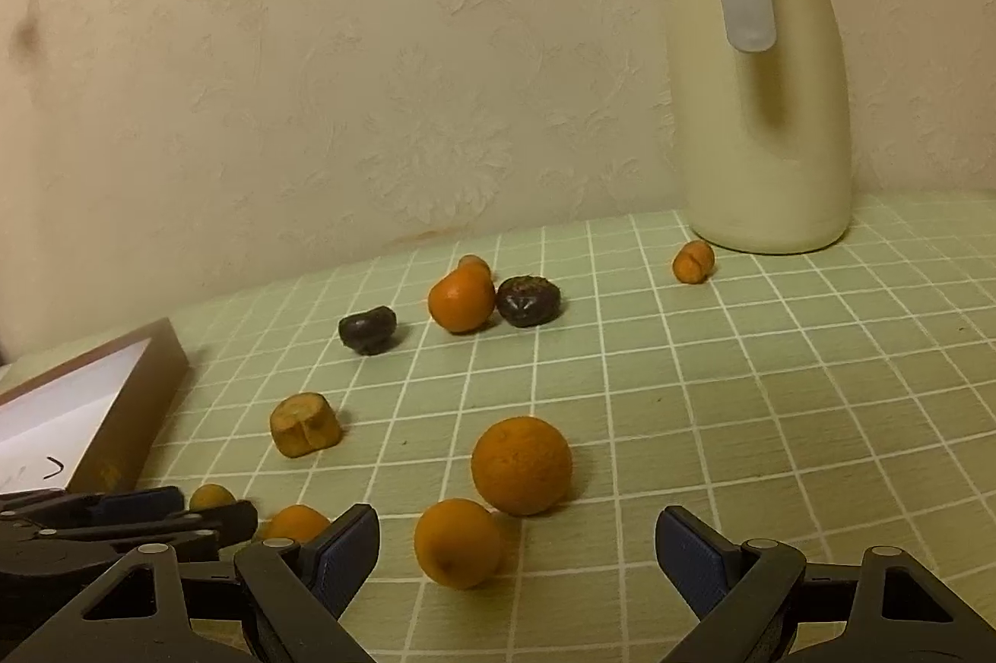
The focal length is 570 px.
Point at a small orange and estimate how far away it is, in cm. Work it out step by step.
Pixel: (461, 297)
Endpoints: (438, 325), (487, 276)
Apparent size = √((487 − 438)² + (325 − 276)²) = 69 px
True size ≈ 4.1 cm
Distance from the camera = focal length × true size ÷ apparent size = 570 × 4.1 ÷ 69 = 33.9 cm
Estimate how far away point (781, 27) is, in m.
0.265
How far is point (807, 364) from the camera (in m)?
0.260
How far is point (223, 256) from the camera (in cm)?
52.8
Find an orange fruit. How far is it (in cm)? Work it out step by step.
Pixel: (520, 458)
Endpoints: (471, 465), (572, 465)
Apparent size = 572 − 471 = 101 px
True size ≈ 3.9 cm
Distance from the camera = focal length × true size ÷ apparent size = 570 × 3.9 ÷ 101 = 22.0 cm
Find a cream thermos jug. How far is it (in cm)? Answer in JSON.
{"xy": [753, 36], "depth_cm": 24.1}
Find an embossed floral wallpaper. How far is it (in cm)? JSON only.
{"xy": [275, 64], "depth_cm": 42.1}
